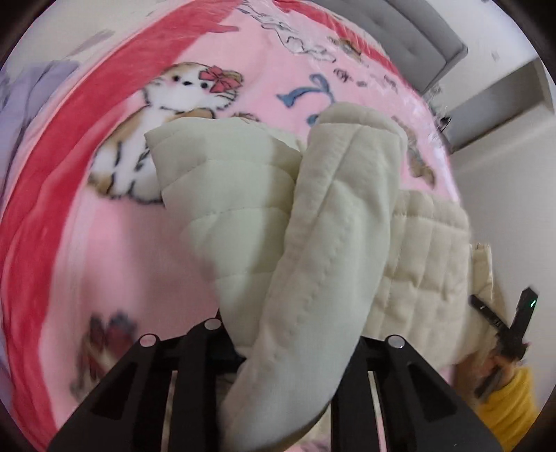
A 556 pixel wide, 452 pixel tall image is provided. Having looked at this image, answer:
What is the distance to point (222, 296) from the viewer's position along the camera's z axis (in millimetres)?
77

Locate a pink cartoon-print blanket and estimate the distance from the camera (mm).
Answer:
(115, 243), 148 mm

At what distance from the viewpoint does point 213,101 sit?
0.23 metres

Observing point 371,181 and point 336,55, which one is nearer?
point 371,181

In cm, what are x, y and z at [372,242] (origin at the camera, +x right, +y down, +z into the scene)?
(3.4, 0.3, 7.0)

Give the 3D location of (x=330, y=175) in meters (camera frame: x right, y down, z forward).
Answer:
(0.021, -0.022, 0.077)

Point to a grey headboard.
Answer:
[410, 38]

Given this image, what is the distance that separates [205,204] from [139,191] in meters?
0.13

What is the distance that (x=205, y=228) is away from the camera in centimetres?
8.2

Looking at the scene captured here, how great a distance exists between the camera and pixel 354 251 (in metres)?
0.07

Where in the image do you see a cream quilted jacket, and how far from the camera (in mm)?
(330, 223), 69 mm

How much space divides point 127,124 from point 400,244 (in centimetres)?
30.3

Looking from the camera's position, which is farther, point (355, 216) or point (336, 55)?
point (336, 55)

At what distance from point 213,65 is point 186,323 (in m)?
0.35

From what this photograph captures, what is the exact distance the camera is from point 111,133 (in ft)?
0.53

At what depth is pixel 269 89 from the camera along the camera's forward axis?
0.921 feet

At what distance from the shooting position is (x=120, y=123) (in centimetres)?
16.8

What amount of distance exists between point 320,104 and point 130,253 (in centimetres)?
36.7

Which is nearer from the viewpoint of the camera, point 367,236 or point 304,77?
point 367,236

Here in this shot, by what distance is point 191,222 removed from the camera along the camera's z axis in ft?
0.27
